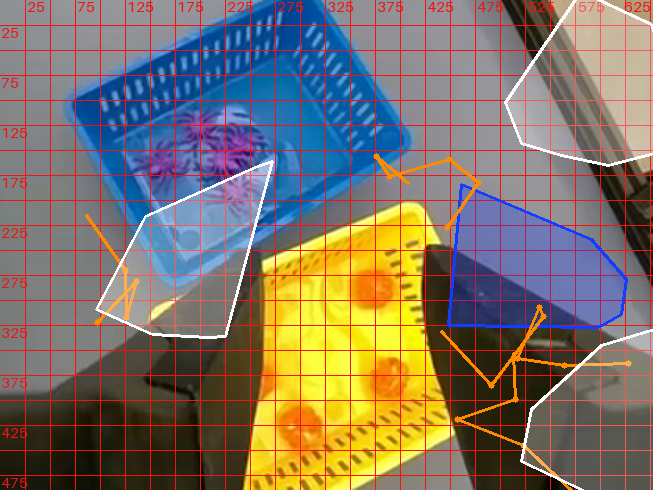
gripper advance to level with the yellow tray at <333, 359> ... 18.4 centimetres
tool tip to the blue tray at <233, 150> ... 25.5 centimetres
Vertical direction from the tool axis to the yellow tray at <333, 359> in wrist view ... down
